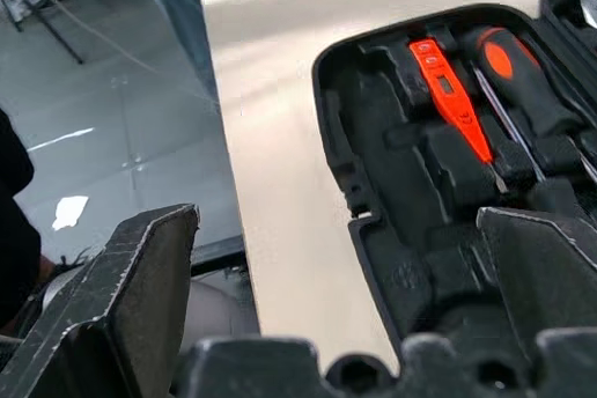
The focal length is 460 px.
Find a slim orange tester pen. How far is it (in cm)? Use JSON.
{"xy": [448, 93], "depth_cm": 25.8}
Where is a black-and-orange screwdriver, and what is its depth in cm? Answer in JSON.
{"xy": [529, 87], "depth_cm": 24.7}
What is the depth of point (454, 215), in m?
0.223
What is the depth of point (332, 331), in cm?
20.8
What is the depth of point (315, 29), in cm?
34.8
